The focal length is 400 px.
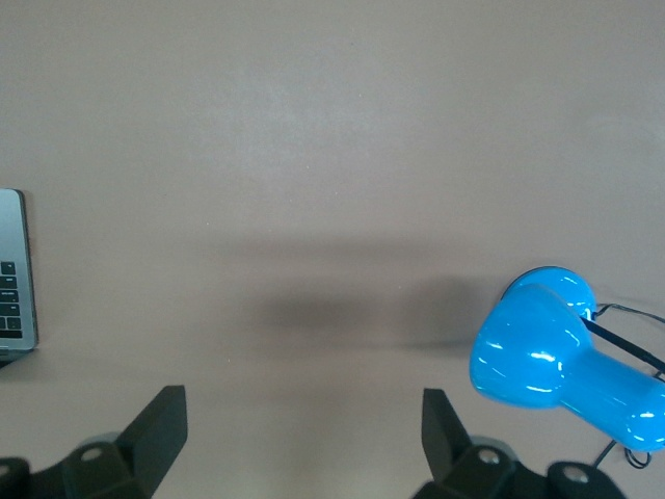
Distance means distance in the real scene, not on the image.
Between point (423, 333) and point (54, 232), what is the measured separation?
50.8cm

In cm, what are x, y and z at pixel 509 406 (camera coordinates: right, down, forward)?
(26.1, 23.3, 59.8)

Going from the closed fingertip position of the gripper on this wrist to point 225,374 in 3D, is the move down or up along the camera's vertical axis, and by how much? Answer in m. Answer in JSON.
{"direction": "down", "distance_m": 0.113}

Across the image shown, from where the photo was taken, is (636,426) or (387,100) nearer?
(636,426)

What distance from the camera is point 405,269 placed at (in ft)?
1.801

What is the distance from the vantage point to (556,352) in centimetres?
31.7

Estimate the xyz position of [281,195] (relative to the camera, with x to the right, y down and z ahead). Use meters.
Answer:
(-0.070, -0.071, 0.521)

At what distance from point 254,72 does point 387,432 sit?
529 millimetres

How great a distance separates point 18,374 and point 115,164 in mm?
321

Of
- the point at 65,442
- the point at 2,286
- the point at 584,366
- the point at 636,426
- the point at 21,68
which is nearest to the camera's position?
the point at 636,426

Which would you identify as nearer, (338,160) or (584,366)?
(584,366)

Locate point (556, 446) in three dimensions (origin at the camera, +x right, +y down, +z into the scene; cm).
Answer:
(34.2, 30.2, 61.6)

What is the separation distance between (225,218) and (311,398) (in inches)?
11.03

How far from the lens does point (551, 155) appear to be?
53.1 cm

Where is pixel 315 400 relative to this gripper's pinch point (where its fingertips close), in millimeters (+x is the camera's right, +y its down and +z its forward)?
(-18, 155, 412)

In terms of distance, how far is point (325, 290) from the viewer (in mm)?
547

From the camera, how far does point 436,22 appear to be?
1.613 ft

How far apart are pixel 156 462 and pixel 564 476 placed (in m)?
0.115

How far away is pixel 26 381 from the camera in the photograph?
0.546 meters

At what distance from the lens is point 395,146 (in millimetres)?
517

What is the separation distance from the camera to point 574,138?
1.735 ft

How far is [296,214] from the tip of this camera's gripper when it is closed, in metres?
0.380

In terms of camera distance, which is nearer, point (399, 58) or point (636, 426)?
point (636, 426)

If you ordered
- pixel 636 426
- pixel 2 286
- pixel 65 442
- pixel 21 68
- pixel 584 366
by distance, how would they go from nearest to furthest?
pixel 636 426 → pixel 584 366 → pixel 21 68 → pixel 2 286 → pixel 65 442

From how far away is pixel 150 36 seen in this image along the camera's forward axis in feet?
1.564

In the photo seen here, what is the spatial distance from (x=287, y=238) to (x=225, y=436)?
0.994 feet

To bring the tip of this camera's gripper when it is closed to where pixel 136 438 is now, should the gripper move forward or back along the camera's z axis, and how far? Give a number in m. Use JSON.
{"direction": "back", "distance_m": 0.050}
